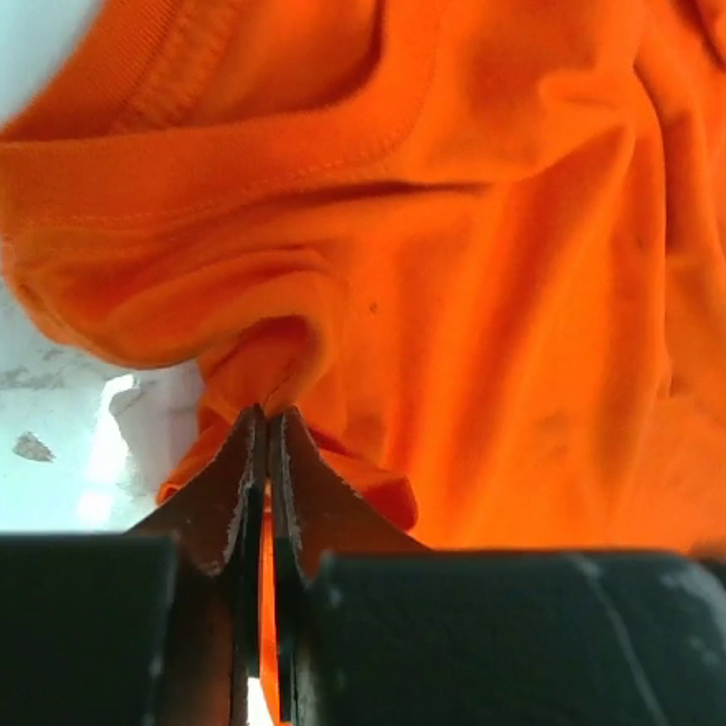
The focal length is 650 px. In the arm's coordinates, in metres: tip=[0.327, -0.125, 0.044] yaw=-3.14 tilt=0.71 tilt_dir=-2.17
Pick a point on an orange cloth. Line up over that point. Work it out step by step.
Orange cloth: pixel (452, 197)
Spot straight below the gripper: (229, 386)
Error right in the image ~ 0.066 m
Error up in the image ~ 0.046 m
Image right, in the arm's axes = (cos(yaw), sin(yaw)) = (cos(-3.14), sin(-3.14)) = (-1.000, -0.002)
Image up, in the arm's axes = (-sin(yaw), cos(yaw)) = (0.002, -1.000)
Move = error right * image right + error up * image up = 0.066 * (-1.000, -0.002) + 0.046 * (0.002, -1.000) = (-0.066, -0.046) m
Target = tip + move = (0.327, -0.125) + (-0.066, -0.046) = (0.261, -0.171) m
Distance to move = sqrt((-0.066)**2 + (-0.046)**2) = 0.080 m
Already lined up (within 0.02 m)? 0.080 >= 0.02, so no
